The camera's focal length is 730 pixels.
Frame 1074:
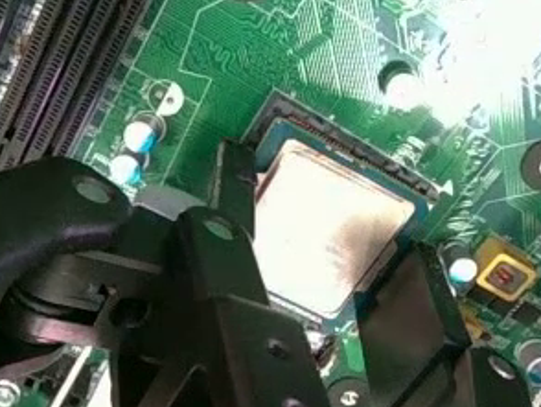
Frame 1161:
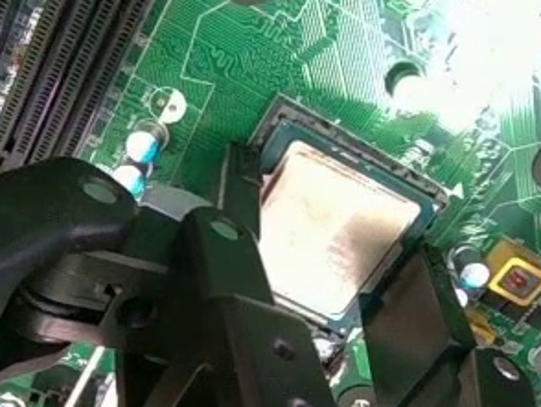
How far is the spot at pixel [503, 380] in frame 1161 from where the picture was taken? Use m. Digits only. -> 0.116
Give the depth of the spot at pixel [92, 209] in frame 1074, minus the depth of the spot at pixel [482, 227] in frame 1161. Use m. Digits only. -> -0.054
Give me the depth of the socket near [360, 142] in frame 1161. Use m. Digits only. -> 0.149
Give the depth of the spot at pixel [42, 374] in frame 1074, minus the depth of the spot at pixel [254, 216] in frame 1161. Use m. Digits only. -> 0.049
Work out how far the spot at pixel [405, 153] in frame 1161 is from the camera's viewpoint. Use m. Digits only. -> 0.151
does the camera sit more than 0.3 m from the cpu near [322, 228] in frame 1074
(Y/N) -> N
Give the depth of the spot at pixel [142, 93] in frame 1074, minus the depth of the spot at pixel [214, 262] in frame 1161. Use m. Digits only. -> 0.046
